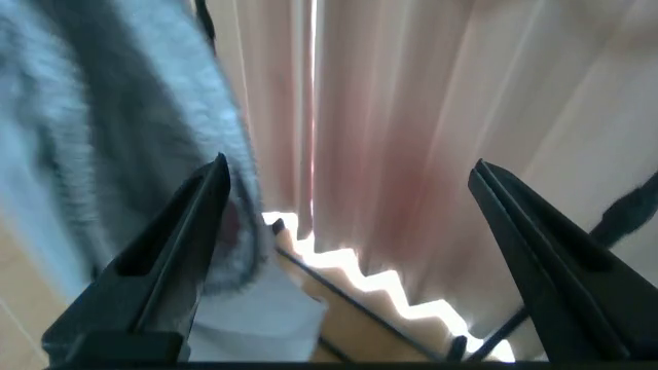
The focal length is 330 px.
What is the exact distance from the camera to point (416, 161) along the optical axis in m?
0.800

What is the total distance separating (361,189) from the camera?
0.938 metres

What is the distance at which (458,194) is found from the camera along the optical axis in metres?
0.772
